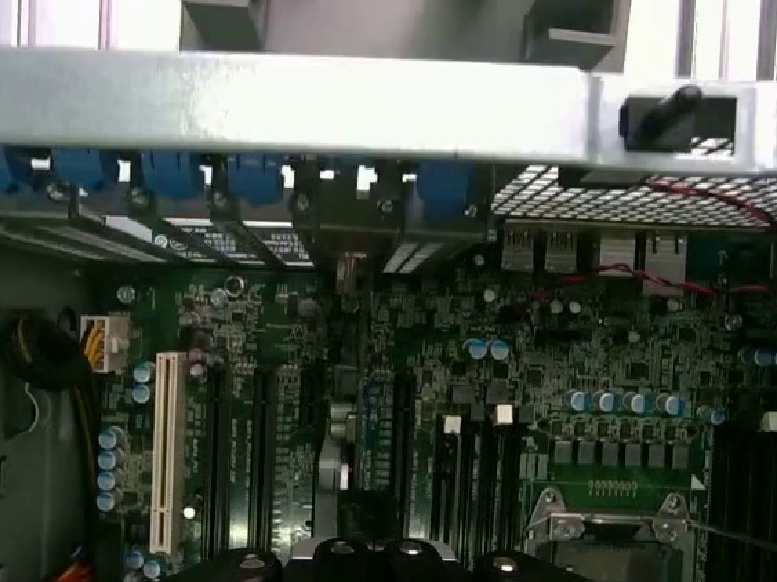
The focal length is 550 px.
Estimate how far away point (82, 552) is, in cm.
22.2
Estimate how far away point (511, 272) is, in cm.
23.7
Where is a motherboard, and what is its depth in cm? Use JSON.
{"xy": [518, 410], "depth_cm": 22.4}
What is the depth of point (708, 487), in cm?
24.0
